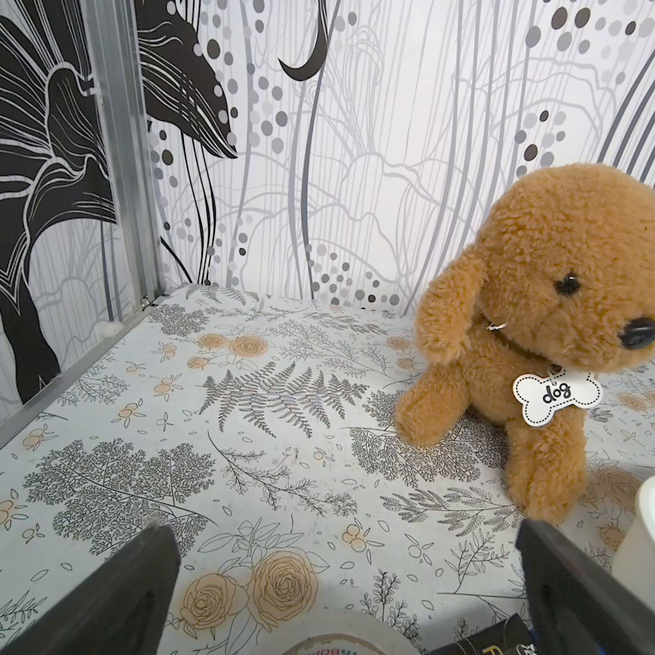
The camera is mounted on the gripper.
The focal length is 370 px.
The sideways correction needed to align the end effector with the black packet is 8 centimeters right.
The in-plane displacement between the gripper axis and the brown plush dog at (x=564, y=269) amounts to 13 centimeters right and 2 centimeters up.
The distance separating the tape roll from the fingertips is 14 centimeters.
Counting only the direction the gripper points, the brown plush dog is ahead of the jaw tips by 15 centimeters.
Depth-wise, along the approach, the black packet lies in front of the fingers by 4 centimeters.
